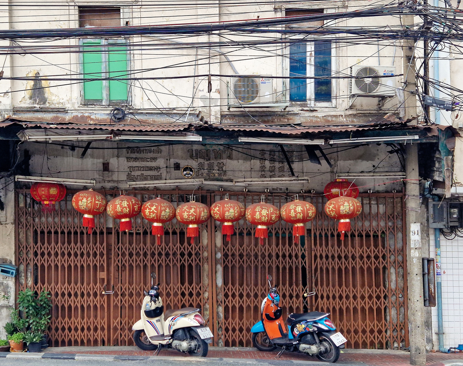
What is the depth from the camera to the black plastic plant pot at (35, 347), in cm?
747.7
